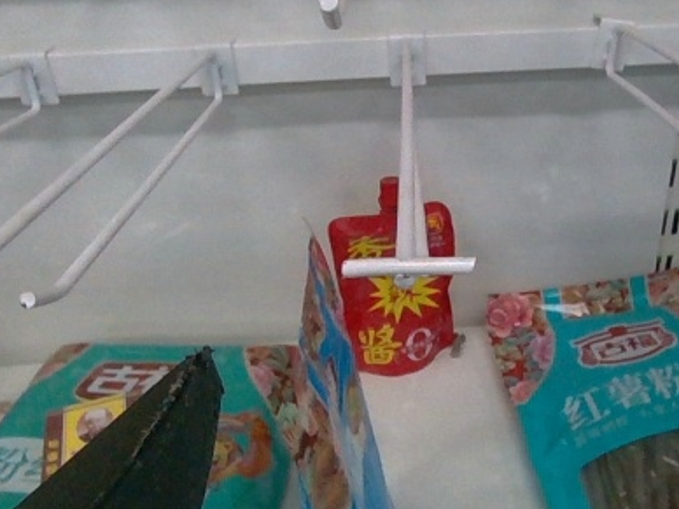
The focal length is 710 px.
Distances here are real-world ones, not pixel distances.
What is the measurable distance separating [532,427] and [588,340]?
0.095 m

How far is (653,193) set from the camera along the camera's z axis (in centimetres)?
57.3

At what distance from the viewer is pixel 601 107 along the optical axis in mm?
528

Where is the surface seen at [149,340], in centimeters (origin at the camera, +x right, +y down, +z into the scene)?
(-16.6, 7.6, 65.7)

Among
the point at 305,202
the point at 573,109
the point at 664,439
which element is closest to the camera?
the point at 664,439

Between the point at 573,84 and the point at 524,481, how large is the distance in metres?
0.297

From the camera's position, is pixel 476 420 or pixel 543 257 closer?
pixel 476 420

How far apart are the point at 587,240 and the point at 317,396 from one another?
377mm

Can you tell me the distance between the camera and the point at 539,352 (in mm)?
569

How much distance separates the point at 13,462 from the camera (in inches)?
19.10

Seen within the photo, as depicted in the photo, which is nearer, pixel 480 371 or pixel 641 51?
pixel 641 51

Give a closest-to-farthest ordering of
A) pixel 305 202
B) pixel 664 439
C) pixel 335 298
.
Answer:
pixel 335 298 → pixel 664 439 → pixel 305 202

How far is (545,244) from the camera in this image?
0.598 metres

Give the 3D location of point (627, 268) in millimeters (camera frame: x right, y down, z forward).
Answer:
(261, 14, 613)

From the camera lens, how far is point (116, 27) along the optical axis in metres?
0.494

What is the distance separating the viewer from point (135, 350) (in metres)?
0.583

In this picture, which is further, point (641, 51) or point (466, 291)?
point (466, 291)

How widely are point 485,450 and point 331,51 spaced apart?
12.13 inches

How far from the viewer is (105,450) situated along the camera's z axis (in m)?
0.083

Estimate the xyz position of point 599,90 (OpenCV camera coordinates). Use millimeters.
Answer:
(200, -128, 520)

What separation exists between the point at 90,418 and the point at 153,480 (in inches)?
17.13

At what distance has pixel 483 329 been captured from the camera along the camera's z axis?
0.633m

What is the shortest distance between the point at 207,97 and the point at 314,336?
0.255 meters
